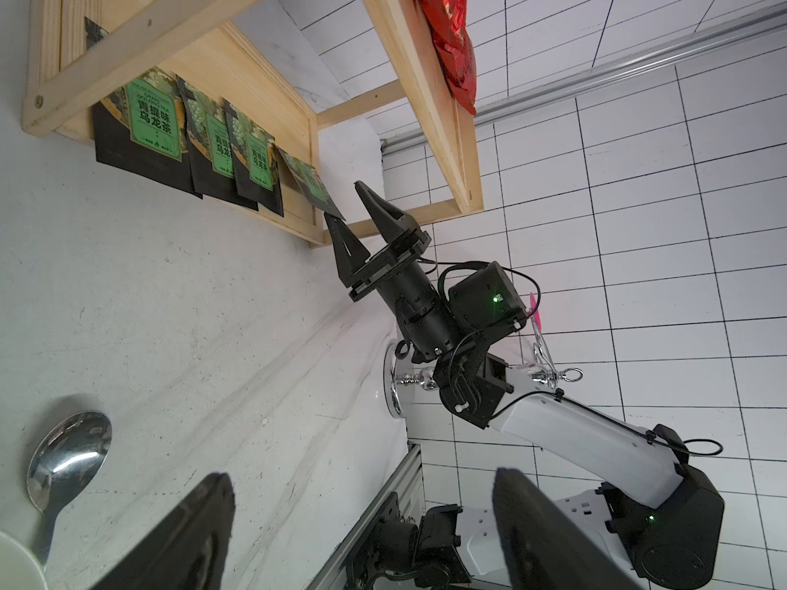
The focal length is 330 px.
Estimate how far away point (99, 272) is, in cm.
22.1
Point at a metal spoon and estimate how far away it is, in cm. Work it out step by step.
Location: (70, 453)
Edge pixels: (29, 464), (79, 492)
Apparent size = sqrt((79 - 29)^2 + (492 - 464)^2) = 57 px
Real size: about 3.1 cm
Distance = focal length * real size / apparent size = 330 * 3.1 / 57 = 17.9 cm
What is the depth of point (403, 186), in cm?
84.3
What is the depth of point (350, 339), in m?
0.566
